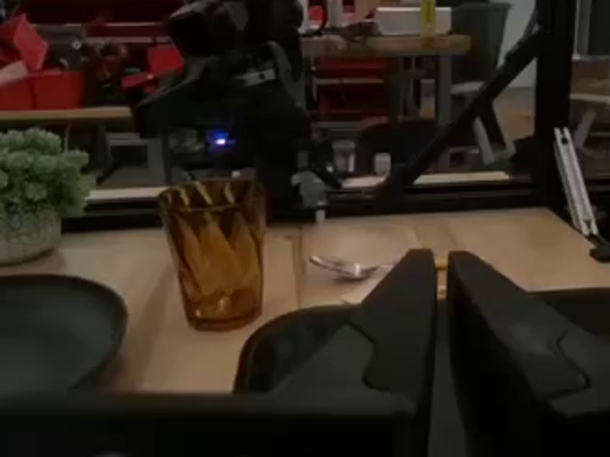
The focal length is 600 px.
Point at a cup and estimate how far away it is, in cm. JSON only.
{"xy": [212, 209], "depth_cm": 49.3}
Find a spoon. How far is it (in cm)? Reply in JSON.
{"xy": [351, 269], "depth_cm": 63.4}
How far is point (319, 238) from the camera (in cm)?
74.6
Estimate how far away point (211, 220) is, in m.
0.499
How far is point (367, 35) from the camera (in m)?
2.474
